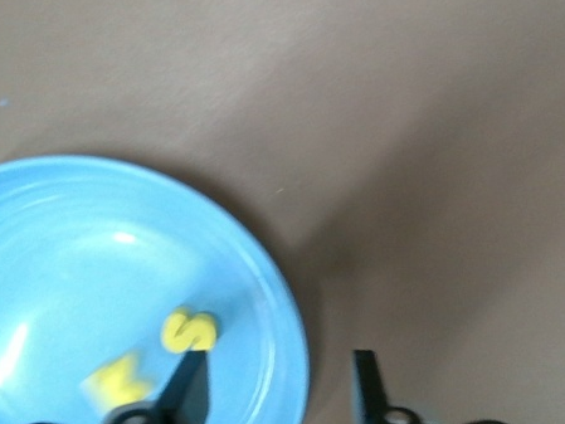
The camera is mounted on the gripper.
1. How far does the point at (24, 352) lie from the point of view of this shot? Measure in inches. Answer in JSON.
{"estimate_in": 9.6}
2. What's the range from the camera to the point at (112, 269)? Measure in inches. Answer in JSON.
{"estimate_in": 9.1}
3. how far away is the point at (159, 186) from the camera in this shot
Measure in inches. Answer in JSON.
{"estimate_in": 8.2}
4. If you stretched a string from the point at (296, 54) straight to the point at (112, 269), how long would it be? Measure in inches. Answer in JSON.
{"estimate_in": 5.1}
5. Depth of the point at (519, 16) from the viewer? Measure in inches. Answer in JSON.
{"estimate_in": 8.2}
